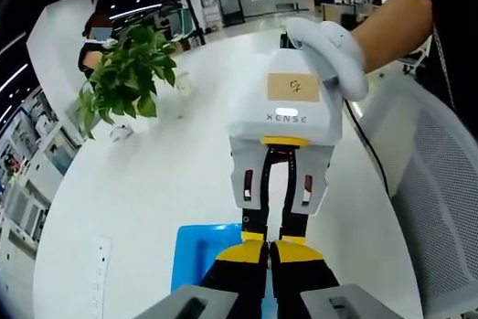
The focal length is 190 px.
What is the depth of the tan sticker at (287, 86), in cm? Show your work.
True span: about 2.5 cm
Edge pixels: (267, 86), (318, 88)
Span in the image = sqrt((318 - 267)^2 + (88 - 86)^2) = 51 px
Depth = focal length * true span / span in the image = 190 * 2.5 / 51 = 9.3 cm
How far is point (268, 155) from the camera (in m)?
0.159
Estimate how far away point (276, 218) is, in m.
0.300
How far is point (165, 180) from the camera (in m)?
0.397
